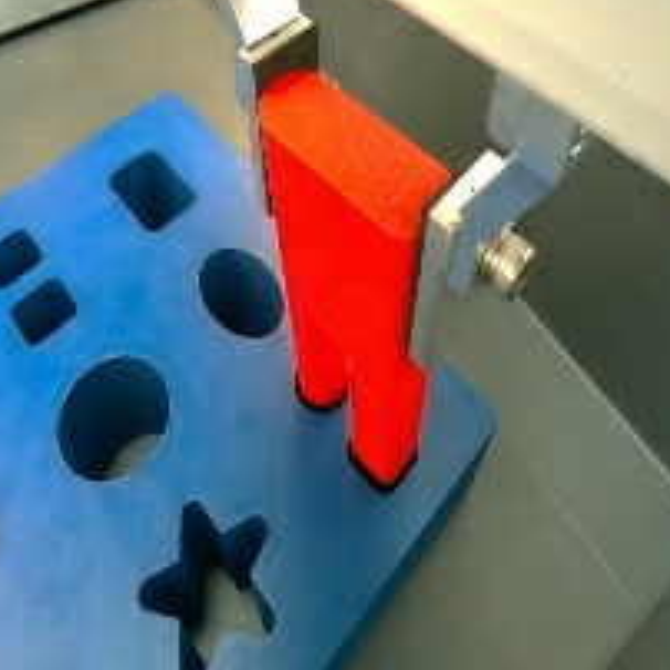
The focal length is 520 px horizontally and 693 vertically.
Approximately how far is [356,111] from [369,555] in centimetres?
11.5

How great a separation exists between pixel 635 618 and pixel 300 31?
0.745 ft

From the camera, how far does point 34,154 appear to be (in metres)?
0.345

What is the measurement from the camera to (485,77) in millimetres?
291

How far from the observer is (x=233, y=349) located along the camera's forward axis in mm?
220

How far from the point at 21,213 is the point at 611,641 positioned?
0.311 metres

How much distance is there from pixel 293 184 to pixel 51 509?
0.133m

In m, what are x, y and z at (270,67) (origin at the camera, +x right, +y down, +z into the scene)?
(-0.016, -0.049, 0.127)

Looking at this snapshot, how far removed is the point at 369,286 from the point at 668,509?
20.9 cm

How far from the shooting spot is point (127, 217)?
0.253 meters

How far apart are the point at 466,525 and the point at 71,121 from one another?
32.8 cm

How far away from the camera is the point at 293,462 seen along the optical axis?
0.198 meters

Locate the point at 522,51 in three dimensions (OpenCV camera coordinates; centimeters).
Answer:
(2.8, -3.2, 7.8)

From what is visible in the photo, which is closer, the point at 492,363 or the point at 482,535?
the point at 482,535

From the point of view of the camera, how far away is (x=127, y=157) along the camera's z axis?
27.3 centimetres

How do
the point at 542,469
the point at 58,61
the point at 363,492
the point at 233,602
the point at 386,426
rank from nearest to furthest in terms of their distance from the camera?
the point at 386,426
the point at 363,492
the point at 233,602
the point at 542,469
the point at 58,61

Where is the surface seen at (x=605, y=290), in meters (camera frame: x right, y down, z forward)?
(0.139, -0.017, 0.266)

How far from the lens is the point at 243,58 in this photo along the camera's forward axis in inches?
4.88

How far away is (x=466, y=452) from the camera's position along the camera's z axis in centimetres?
20.3

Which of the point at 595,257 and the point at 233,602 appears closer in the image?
the point at 233,602

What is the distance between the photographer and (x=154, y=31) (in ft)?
1.355

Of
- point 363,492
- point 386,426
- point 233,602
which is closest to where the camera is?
point 386,426

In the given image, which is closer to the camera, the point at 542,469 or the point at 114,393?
the point at 114,393
